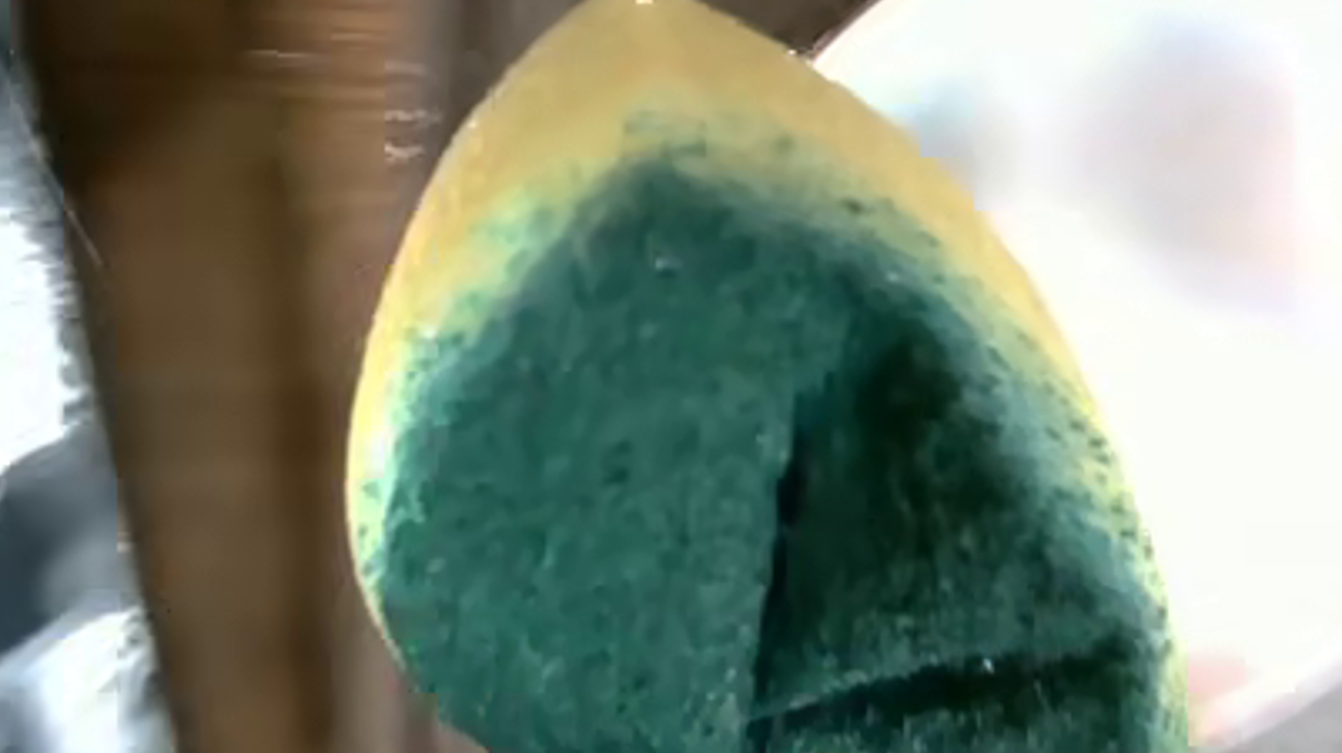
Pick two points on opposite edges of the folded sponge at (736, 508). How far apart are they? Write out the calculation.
Physical span ≈ 4.7 cm
Edge pixels: (470, 735), (1018, 269)
Span in the image = √((1018 - 470)² + (735 - 269)²) = 719 px
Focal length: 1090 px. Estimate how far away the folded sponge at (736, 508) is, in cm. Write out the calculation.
Distance from the camera = focal length · physical span / span in the image = 1090 · 4.7 / 719 = 7.1 cm
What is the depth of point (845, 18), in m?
0.158
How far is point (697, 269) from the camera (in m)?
0.062
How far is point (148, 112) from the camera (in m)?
0.145
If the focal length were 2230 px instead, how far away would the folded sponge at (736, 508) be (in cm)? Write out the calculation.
Distance from the camera = focal length · physical span / span in the image = 2230 · 4.7 / 719 = 14.6 cm
